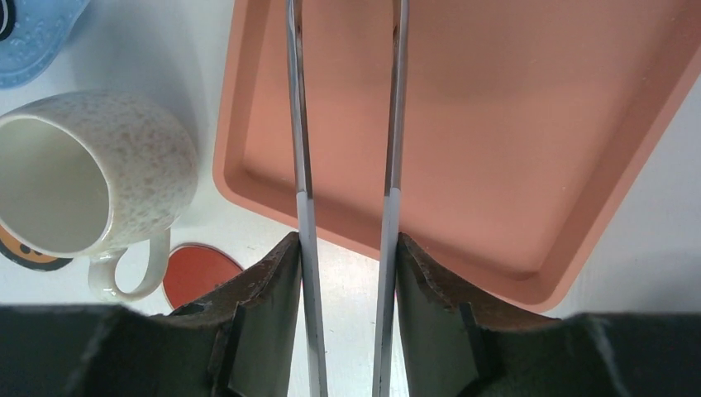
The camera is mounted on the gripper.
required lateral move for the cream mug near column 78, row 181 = Left
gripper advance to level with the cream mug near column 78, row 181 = 6.7 cm
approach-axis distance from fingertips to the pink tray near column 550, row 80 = 9.4 cm
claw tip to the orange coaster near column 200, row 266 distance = 18.4 cm
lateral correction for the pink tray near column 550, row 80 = Right
